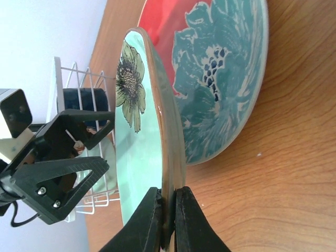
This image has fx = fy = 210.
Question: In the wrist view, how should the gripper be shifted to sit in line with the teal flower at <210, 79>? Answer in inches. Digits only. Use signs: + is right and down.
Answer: [1.5, -0.8]

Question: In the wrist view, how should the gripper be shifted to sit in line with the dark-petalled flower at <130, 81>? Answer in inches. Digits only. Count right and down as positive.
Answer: [-1.6, -0.7]

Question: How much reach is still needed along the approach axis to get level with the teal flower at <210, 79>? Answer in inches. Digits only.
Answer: 5.0

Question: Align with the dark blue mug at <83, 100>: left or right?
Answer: left

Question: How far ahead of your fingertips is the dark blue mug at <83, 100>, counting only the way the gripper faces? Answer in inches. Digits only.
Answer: 12.1

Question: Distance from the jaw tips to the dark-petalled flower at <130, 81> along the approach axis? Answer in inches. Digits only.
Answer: 4.9

